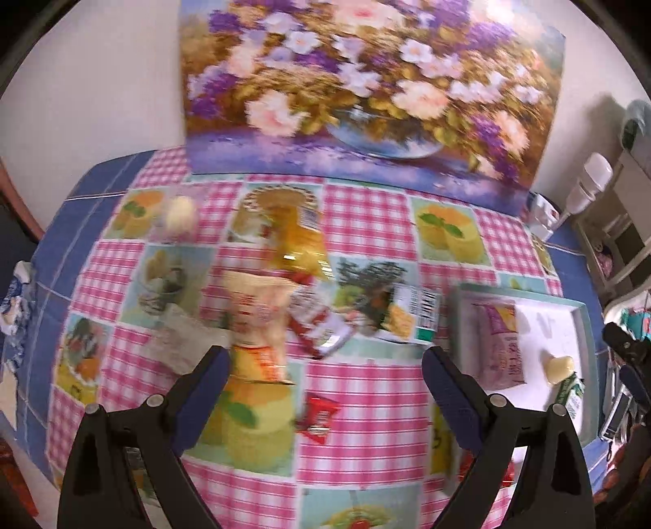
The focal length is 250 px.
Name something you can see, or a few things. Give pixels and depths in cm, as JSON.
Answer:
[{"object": "small red wrapper", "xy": [320, 413], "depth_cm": 19.7}, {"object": "pale orange bag", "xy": [258, 326], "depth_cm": 18.6}, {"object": "small round pale snack", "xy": [179, 212], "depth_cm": 27.2}, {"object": "yellow bag", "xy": [299, 240], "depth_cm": 23.3}]

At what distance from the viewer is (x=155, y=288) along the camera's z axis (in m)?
0.257

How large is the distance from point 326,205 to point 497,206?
0.303 metres

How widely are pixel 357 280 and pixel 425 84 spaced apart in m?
0.283

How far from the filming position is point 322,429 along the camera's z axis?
18.7 cm

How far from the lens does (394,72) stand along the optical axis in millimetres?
233

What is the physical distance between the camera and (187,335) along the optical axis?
0.194 metres

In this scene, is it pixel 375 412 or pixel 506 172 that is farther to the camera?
pixel 506 172

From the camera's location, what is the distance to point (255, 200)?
13.00 inches

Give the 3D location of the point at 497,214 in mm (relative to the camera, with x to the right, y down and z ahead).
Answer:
(306, -115, 354)

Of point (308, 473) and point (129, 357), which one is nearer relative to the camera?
point (308, 473)

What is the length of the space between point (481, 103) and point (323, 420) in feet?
1.436

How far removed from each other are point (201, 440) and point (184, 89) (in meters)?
0.459

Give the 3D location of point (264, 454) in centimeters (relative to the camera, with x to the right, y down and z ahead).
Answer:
(-5.5, 16.0, 18.3)

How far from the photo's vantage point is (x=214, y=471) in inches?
6.59

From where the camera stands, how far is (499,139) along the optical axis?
10.48 inches

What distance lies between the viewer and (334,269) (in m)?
0.281

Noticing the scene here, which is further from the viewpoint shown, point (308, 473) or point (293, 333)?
point (293, 333)
